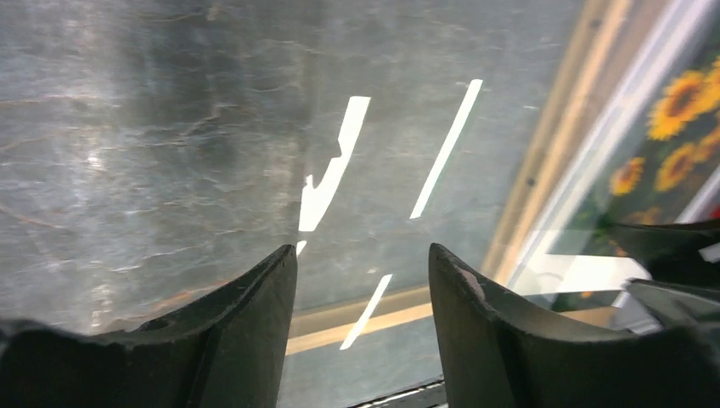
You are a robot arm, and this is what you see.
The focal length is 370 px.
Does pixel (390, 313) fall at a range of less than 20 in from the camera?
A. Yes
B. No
A
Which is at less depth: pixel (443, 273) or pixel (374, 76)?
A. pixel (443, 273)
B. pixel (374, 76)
A
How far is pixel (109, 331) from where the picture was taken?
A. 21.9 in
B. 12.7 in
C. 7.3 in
C
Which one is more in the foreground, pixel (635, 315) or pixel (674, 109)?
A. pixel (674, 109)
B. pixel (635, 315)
A
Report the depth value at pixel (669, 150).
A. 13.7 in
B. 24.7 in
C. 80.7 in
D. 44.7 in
A
